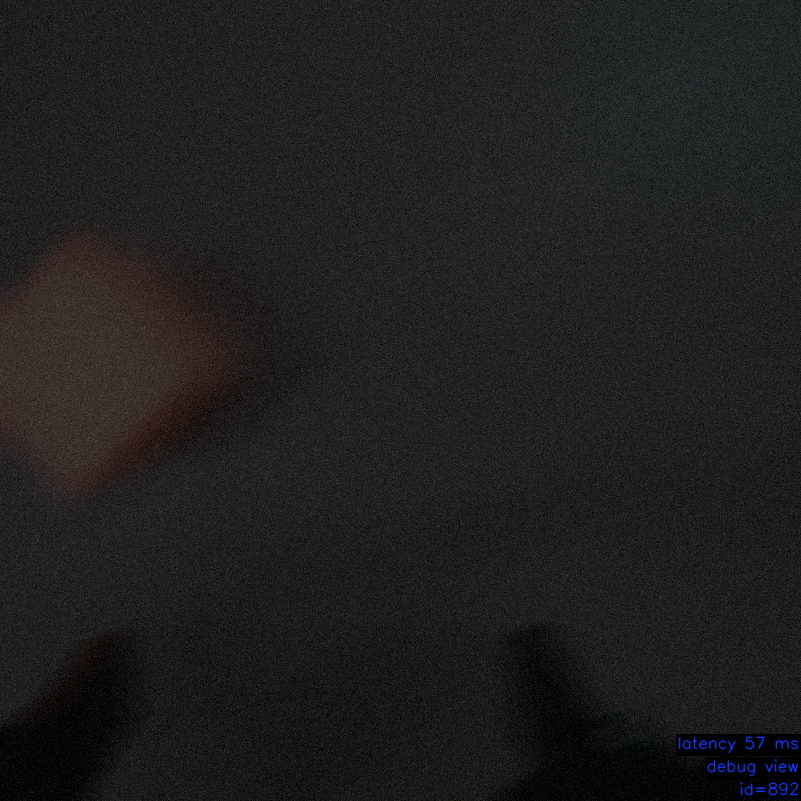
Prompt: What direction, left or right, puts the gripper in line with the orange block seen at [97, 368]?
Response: left

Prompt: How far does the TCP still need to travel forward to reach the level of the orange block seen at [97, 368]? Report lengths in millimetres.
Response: 45

